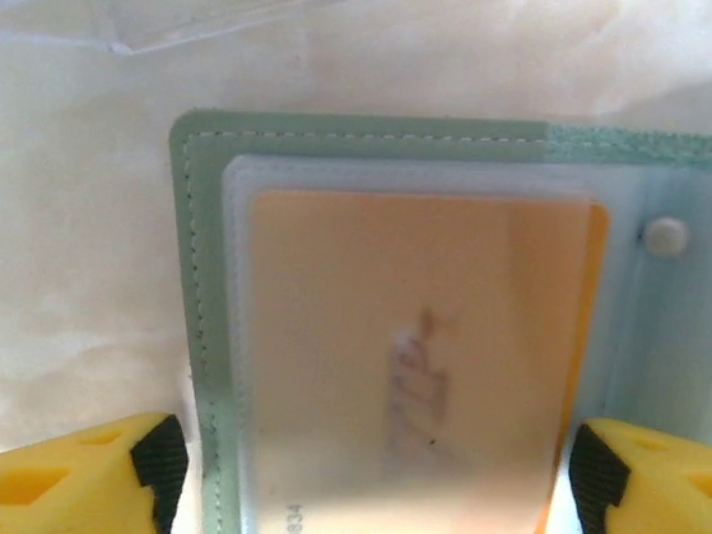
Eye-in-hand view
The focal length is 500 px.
Does the extended centerline of the gripper come within 40 mm of the orange credit card at (392, 330)? (Y/N) -> Y
Measure the gap from the fingertips to the sage-green folding wallet at (356, 138). Answer in millimeters. -> 55 mm
